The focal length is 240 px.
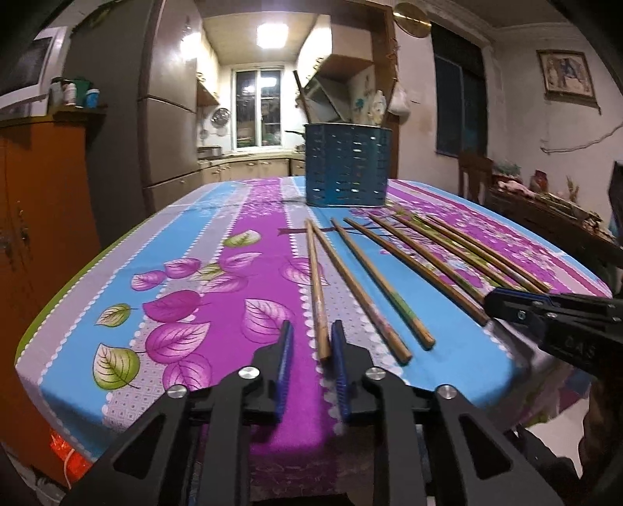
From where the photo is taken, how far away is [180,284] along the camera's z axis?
0.182m

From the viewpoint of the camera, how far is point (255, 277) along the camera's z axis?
19.4 cm

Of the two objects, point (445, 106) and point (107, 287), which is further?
point (445, 106)

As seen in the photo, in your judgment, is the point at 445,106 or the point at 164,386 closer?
the point at 164,386

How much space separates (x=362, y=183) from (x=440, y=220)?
144 mm

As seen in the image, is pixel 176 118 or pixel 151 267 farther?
pixel 176 118

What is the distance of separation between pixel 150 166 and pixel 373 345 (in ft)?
3.021

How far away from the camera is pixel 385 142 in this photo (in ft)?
1.148

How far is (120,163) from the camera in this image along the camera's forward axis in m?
0.635

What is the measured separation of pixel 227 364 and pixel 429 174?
1941mm

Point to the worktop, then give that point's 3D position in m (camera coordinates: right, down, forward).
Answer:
(116, 311), at (-0.155, 0.037, 0.143)

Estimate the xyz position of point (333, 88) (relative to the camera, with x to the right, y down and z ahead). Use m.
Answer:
(0.231, -1.801, 1.960)

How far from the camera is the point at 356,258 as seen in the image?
22.5 centimetres

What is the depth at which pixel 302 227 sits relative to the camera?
0.304 metres

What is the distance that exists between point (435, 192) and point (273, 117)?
3374 millimetres

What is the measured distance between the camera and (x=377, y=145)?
350 mm

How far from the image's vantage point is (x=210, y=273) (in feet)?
0.650

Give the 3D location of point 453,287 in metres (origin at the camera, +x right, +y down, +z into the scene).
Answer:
(0.121, 0.019, 0.178)
